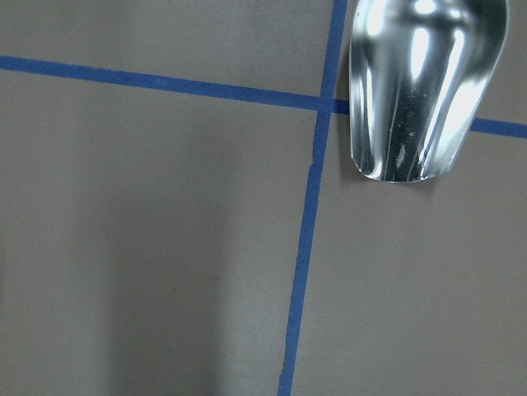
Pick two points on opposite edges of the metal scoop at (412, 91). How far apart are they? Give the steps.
Actual size ≈ 8.6 cm
Endpoints: (350, 91), (484, 91)
Size in pixels = 484 - 350 = 134 px
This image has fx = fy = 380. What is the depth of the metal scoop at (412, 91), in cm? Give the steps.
Distance = focal length · actual size / size in pixels = 380 · 8.6 / 134 = 24.4 cm
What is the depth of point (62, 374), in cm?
29.3
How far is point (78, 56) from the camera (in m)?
0.28
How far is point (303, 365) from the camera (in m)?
0.29
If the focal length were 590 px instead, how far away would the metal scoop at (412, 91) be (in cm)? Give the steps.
Distance = focal length · actual size / size in pixels = 590 · 8.6 / 134 = 37.9 cm
